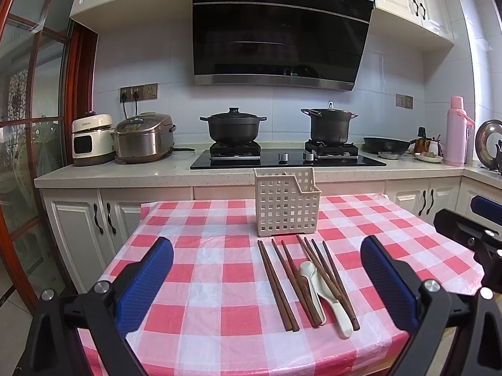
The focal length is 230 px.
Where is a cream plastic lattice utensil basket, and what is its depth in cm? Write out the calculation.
Pixel: (287, 193)
Edges: (255, 202), (319, 201)
Size in the image = sqrt((319 - 255)^2 + (202 - 201)^2) = 64 px
True size: about 14.4 cm
Distance = focal length * true size / size in the image = 230 * 14.4 / 64 = 51.8 cm
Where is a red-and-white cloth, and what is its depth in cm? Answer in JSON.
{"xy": [211, 336], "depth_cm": 24.1}
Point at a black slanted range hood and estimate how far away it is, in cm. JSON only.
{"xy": [264, 25], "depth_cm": 92.3}
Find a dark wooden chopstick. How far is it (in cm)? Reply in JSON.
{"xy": [289, 320], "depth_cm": 26.8}
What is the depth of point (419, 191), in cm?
89.1
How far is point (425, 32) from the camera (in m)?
0.965
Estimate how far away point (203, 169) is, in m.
0.766
